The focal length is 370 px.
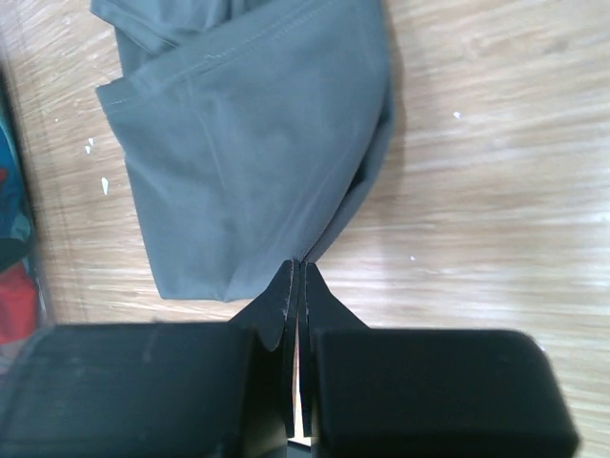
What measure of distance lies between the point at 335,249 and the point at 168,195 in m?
0.149

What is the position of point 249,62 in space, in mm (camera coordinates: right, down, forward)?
(-37, -108, 241)

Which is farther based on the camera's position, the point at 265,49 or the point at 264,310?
the point at 265,49

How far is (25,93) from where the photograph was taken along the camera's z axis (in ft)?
1.333

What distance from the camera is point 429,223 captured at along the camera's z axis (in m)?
0.210

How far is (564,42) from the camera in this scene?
16.6 cm

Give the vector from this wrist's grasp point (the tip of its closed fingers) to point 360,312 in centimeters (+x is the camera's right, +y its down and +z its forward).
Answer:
(3.8, 3.6, 9.2)

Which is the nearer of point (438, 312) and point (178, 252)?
point (438, 312)

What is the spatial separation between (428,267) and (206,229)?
0.551 ft

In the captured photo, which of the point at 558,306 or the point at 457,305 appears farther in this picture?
the point at 457,305

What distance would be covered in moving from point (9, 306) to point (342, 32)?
483 millimetres

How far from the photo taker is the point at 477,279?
0.202 metres

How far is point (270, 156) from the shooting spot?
0.814ft

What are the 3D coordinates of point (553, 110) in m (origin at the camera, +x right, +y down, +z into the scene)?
(0.115, -0.055, 0.172)

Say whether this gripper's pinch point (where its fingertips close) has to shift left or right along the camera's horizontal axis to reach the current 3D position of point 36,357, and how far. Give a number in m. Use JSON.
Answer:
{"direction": "left", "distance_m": 0.022}

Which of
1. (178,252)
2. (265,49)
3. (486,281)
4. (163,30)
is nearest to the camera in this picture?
(486,281)

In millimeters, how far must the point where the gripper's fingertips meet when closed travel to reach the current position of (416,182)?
99

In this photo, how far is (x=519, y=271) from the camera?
0.191 m

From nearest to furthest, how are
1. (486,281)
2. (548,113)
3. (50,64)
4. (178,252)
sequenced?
(548,113)
(486,281)
(178,252)
(50,64)

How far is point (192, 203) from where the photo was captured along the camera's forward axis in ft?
0.959

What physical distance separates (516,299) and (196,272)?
229mm

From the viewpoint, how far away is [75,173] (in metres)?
0.381

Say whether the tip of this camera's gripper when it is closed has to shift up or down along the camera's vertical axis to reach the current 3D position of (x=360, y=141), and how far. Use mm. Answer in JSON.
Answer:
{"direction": "up", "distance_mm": 68}

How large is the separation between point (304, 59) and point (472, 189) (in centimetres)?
12.2

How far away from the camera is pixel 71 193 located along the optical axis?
0.392 m

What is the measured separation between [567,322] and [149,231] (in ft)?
0.990

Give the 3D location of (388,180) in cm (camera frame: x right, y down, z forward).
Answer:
(4.8, -2.8, 21.8)
